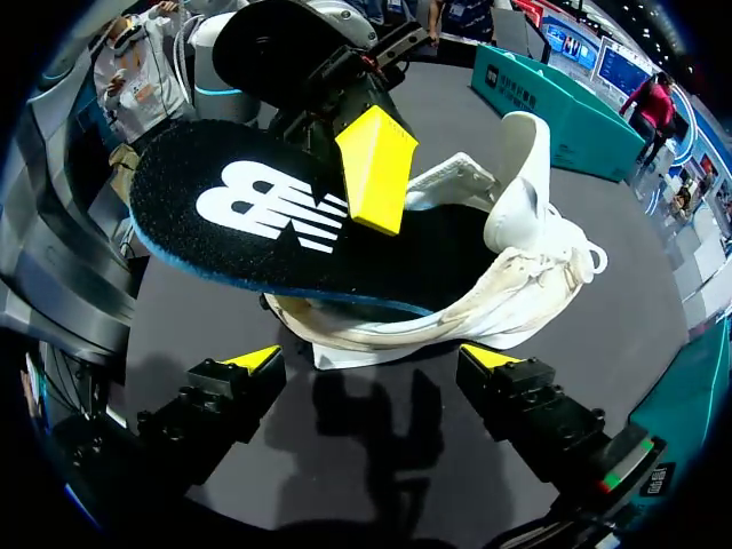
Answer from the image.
Question: whats closer to the camera the surface at [351, 60] or the surface at [397, 469]
Answer: surface at [351, 60]

Question: Which object, the surface at [341, 459] or the surface at [356, 133], has more distance to the camera?
Answer: surface at [341, 459]

Question: What's the camera's distance to the surface at [503, 225] (cm)? Just the number.
Answer: 8.8

Question: For the log: distance between the surface at [341, 459] and the surface at [301, 190] (cm)? Just the number.
Answer: 18.7

Question: How far does the camera sit from the surface at [301, 190] (cm)? Just the number.
Answer: 7.2

